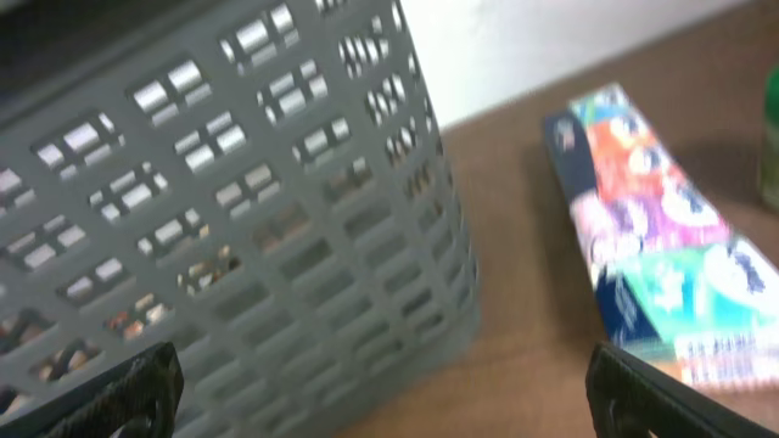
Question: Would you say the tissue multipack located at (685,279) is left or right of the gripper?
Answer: right

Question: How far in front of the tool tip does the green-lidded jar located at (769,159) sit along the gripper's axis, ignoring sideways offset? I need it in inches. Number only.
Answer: 6.6

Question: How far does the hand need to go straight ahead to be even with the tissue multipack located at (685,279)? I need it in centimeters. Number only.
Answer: 9.0

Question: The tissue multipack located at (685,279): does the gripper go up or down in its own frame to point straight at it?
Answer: down

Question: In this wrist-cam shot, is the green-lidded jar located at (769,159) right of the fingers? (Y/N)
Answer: Y

